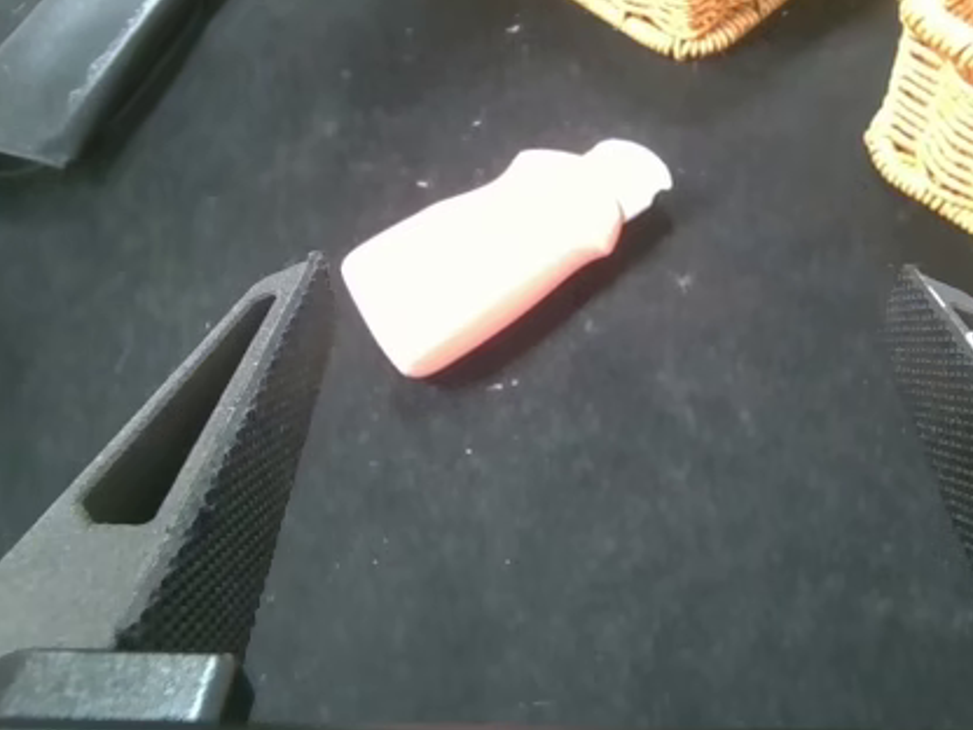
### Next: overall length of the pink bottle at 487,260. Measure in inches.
4.6 inches

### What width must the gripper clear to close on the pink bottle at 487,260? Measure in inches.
1.8 inches

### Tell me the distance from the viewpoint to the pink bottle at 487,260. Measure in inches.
10.0 inches

